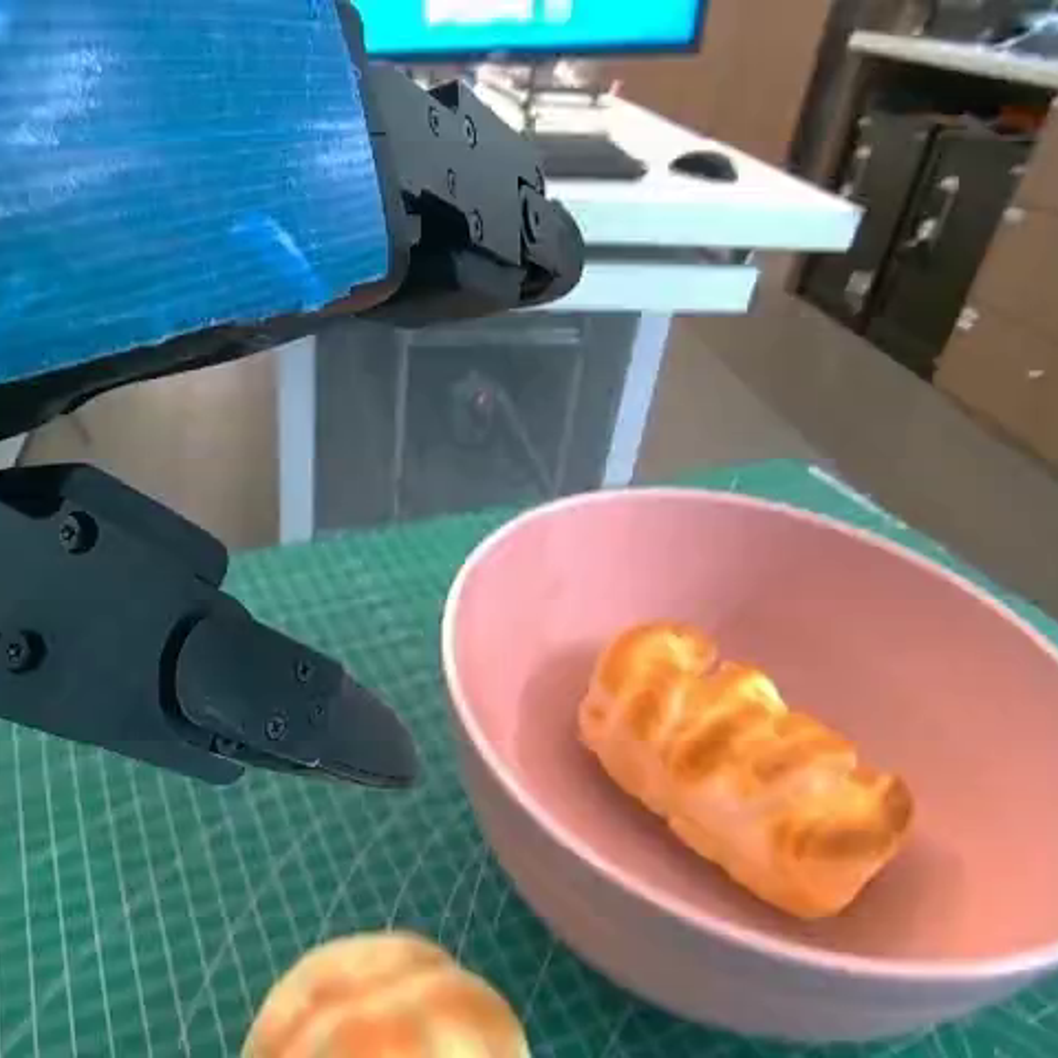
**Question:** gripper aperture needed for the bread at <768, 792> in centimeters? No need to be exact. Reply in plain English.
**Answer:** The real width of the bread at <768, 792> is roughly 6 centimetres.

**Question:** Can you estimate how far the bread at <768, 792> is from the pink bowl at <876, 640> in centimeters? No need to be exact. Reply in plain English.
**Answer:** The distance separating the pink bowl at <876, 640> and the bread at <768, 792> is roughly 9 centimetres.

